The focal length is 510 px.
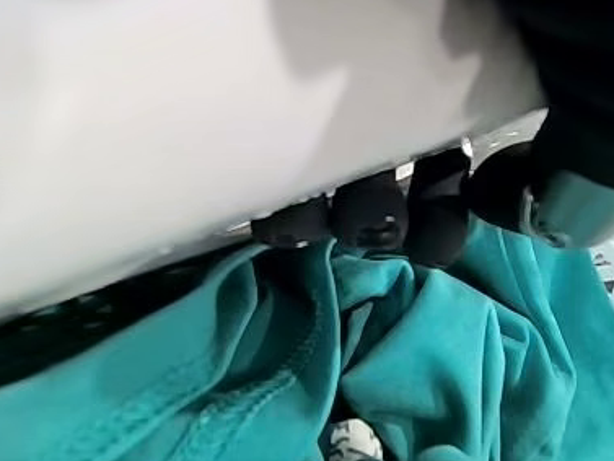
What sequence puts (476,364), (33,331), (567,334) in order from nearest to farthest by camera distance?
(33,331)
(476,364)
(567,334)

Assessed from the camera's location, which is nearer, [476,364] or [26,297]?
[26,297]

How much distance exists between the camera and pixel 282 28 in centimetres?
5.8

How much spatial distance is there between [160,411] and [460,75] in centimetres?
7.2

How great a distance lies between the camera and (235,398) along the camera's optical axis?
0.103 metres

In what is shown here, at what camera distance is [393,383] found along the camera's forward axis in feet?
0.439

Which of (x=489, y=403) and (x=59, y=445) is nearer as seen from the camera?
(x=59, y=445)

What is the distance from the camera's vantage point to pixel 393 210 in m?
0.093

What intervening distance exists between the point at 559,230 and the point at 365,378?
2.45 inches

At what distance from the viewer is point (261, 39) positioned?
2.26 inches

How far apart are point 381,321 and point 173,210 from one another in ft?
0.331

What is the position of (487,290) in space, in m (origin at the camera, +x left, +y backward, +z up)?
(-0.064, -0.177, -0.021)

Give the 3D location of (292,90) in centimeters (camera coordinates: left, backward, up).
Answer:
(0.2, -6.1, 1.7)

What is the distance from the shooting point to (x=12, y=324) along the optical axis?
3.59 inches

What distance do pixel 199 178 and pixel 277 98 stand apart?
0.013 m

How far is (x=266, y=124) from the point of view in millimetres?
62

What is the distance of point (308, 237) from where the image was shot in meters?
0.096

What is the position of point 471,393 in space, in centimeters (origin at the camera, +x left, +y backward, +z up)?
(-4.4, -13.5, -4.3)

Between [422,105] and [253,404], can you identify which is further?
[253,404]

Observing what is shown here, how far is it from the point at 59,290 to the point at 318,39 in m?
0.043

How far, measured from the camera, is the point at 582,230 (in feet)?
0.319

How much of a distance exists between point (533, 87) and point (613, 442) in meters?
0.157

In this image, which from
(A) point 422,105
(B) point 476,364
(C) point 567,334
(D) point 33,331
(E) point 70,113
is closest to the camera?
(E) point 70,113
